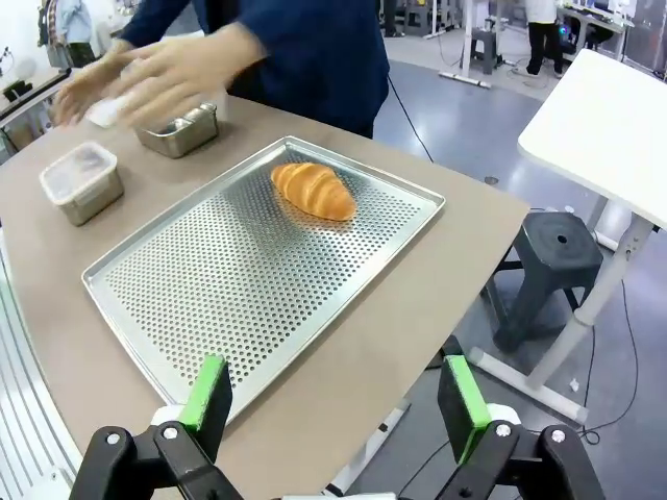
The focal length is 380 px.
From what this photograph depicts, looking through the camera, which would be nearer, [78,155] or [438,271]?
[438,271]

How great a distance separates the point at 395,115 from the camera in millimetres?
2519

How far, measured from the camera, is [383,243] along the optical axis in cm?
44.9

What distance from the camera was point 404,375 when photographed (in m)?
0.336

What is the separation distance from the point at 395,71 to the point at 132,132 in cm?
297.7

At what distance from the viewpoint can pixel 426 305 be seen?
0.386 meters

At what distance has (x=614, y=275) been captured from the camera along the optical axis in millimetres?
678

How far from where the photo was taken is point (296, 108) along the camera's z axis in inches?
30.45

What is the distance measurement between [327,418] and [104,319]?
0.279 meters

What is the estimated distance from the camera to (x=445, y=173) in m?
0.543

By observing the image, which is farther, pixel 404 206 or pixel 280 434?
pixel 404 206

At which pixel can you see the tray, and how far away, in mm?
(210, 301), 405 mm

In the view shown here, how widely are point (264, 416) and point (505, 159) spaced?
222.1 cm

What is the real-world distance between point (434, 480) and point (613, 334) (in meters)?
0.941

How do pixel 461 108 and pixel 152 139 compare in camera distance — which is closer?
pixel 152 139

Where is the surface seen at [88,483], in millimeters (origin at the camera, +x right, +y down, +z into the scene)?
(-65, 60, 72)

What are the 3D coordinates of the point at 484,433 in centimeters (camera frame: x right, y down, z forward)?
(4.0, 4.7, 8.7)

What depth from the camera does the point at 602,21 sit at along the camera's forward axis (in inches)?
94.11
